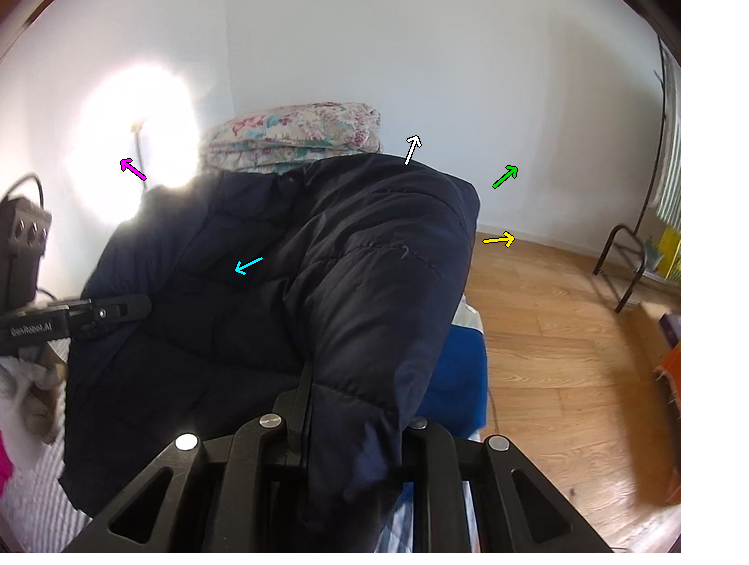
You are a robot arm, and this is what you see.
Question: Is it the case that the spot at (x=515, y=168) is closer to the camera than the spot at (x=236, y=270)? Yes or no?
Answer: no

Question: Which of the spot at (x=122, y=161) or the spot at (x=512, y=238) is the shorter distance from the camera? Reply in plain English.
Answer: In this photo, of the spot at (x=122, y=161) and the spot at (x=512, y=238), the one closer to the camera is the spot at (x=122, y=161).

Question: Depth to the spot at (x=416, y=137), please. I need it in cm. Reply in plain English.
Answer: The estimated depth of the spot at (x=416, y=137) from the camera is 118.0 centimeters.

